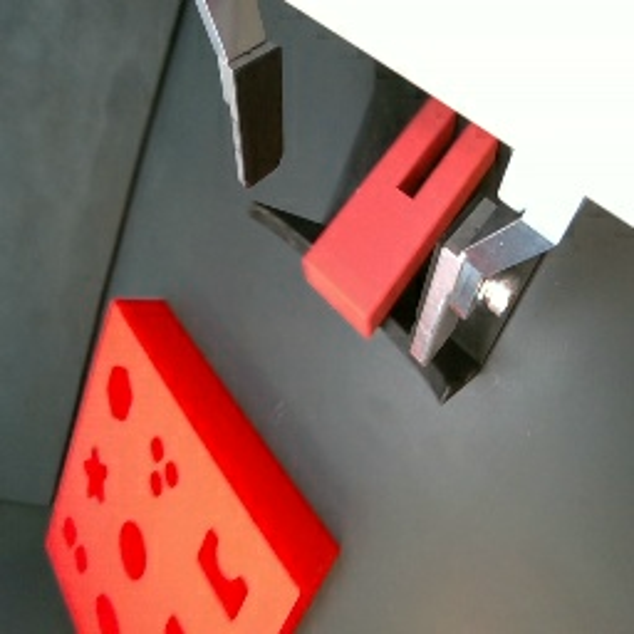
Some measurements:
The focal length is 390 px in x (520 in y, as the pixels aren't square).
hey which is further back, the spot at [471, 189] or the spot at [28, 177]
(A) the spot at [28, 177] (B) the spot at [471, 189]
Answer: (A) the spot at [28, 177]
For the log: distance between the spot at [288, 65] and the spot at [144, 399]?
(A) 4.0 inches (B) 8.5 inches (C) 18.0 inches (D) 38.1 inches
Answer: (B) 8.5 inches
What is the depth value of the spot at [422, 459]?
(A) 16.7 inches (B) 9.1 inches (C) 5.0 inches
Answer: (B) 9.1 inches
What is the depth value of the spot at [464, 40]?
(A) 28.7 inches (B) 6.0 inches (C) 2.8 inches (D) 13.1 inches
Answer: (C) 2.8 inches
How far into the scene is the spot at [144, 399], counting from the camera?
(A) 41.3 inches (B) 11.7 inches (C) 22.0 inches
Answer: (B) 11.7 inches
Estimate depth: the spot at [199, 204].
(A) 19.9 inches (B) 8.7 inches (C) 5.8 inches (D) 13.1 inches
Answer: (D) 13.1 inches
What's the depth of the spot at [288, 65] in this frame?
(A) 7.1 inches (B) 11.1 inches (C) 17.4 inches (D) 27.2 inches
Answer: (B) 11.1 inches
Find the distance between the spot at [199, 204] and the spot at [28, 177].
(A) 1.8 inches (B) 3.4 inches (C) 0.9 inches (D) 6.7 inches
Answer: (D) 6.7 inches
